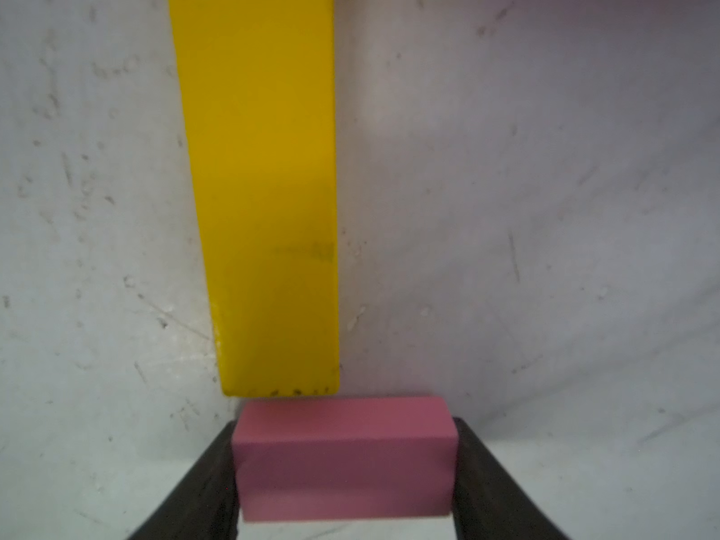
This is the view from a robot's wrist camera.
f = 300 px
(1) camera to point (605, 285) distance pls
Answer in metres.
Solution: The depth is 0.093 metres.
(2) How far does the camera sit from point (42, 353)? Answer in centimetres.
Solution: I'd say 8.2 centimetres.
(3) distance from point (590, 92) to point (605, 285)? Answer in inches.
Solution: Estimated: 2.0 inches.
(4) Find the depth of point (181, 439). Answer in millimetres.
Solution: Around 95 millimetres.
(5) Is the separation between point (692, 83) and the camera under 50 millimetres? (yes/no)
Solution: No
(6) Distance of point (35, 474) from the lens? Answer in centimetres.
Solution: Maybe 9.4 centimetres.
